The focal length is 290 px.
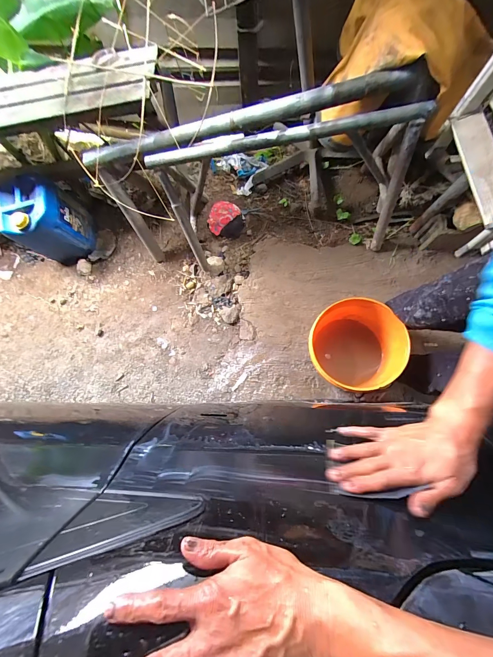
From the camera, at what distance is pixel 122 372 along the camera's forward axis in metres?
1.42

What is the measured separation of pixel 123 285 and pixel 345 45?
1.39m

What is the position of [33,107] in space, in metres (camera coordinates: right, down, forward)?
(-0.771, -0.798, 1.034)

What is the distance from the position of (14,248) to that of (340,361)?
1910 mm

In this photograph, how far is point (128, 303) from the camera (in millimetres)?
1504

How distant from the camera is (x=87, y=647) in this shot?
20.9cm

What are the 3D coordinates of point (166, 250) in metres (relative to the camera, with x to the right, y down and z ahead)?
(-0.421, -0.409, 1.502)

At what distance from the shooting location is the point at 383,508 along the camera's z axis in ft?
1.10

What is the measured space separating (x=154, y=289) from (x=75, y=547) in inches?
53.14

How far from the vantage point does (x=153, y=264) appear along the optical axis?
152.5cm

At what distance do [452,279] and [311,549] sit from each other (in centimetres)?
68.8

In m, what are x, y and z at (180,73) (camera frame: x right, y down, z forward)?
(-0.279, -1.071, 1.200)

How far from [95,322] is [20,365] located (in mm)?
448

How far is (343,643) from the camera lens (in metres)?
0.20

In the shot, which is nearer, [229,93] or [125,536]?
[125,536]

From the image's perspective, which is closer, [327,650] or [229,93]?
[327,650]

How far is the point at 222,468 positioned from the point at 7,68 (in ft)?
5.31

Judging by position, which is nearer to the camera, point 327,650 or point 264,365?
point 327,650

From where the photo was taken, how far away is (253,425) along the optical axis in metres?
0.47

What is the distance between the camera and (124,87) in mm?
964

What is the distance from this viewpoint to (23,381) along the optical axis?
1.48 metres

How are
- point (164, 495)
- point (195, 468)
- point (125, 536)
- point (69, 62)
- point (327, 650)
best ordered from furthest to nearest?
1. point (69, 62)
2. point (195, 468)
3. point (164, 495)
4. point (125, 536)
5. point (327, 650)

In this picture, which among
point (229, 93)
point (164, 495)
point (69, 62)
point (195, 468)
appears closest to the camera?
point (164, 495)
